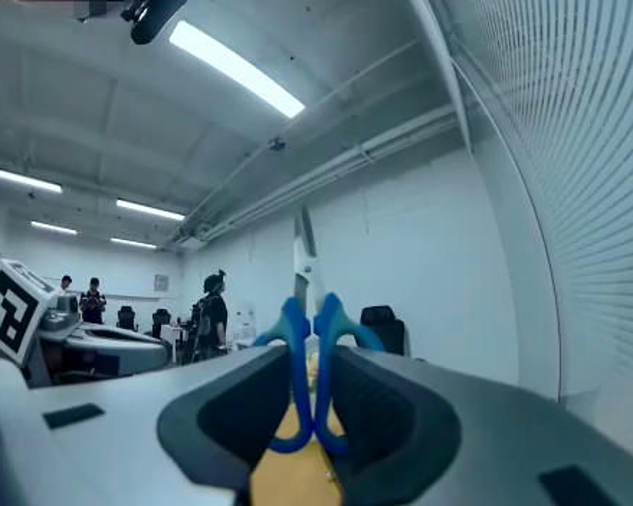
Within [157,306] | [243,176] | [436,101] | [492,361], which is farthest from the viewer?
[157,306]

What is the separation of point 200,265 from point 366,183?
5184 millimetres

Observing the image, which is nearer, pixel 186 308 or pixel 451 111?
pixel 451 111

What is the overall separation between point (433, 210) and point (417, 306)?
100.8 centimetres

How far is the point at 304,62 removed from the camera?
1940 mm

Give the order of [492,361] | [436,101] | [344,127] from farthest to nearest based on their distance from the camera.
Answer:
[344,127]
[436,101]
[492,361]

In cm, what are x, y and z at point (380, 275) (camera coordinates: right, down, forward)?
(72.7, 25.7, 242.8)

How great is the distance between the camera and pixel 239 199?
4239 millimetres

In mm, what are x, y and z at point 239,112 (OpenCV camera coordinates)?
(-1040, -1893, 2511)

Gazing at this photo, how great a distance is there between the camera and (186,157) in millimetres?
3168

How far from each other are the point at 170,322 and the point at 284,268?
169.62 inches

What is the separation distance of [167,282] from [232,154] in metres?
4.60

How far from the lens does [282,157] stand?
10.534 feet

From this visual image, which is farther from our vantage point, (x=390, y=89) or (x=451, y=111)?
(x=390, y=89)

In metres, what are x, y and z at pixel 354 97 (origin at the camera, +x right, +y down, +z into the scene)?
(0.475, -1.885, 2.256)

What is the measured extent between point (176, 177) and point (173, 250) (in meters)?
3.16

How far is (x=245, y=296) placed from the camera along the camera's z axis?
407.6 centimetres

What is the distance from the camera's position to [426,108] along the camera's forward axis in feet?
6.70

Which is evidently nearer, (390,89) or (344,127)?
(390,89)

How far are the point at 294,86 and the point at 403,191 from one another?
1855 millimetres

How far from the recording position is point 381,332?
2104 mm

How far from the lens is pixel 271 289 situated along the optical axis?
3616mm

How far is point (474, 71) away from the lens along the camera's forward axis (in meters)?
0.68
